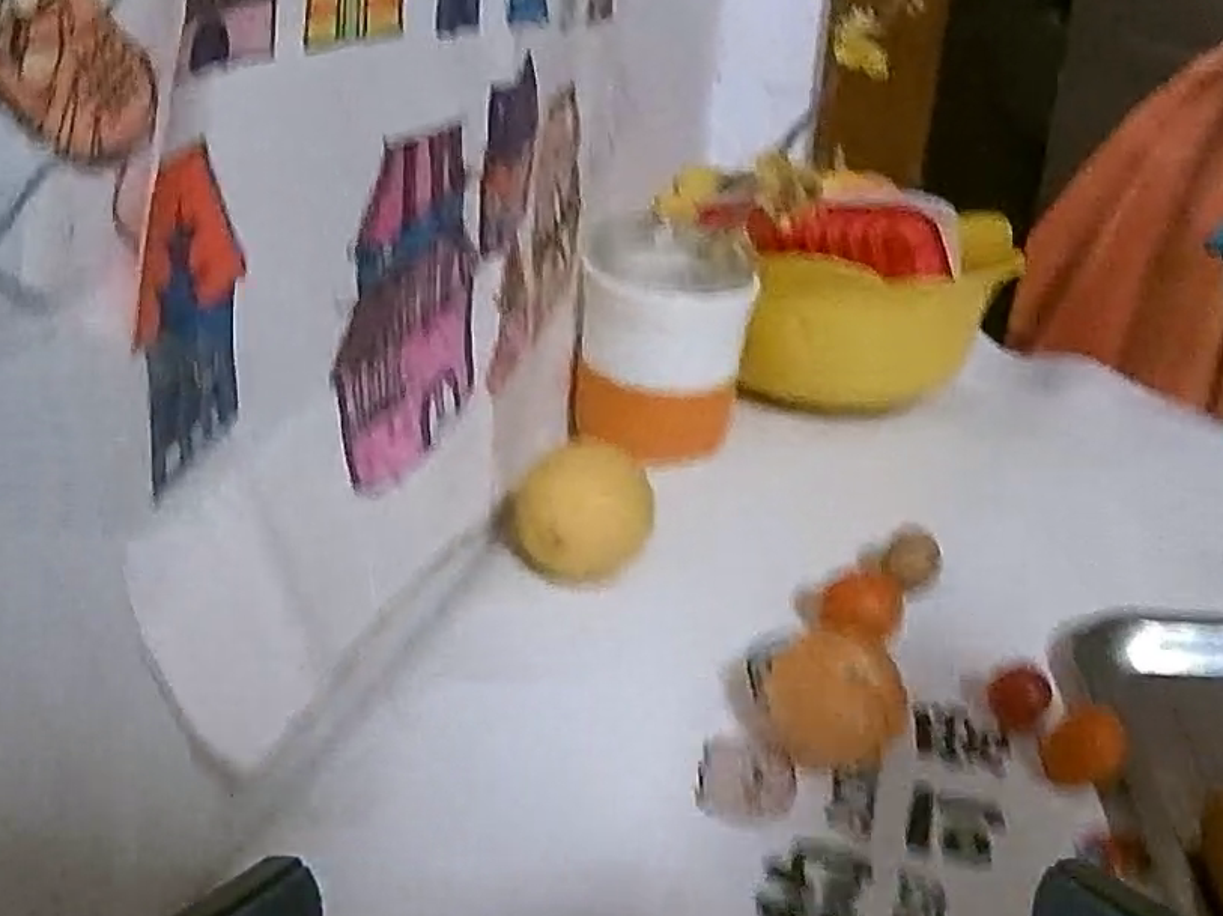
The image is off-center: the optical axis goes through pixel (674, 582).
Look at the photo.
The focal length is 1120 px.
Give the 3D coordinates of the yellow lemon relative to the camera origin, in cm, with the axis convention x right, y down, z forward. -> (-3.7, -3.3, 43.6)
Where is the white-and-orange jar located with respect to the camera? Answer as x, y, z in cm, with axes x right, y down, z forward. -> (-0.6, -11.3, 51.5)
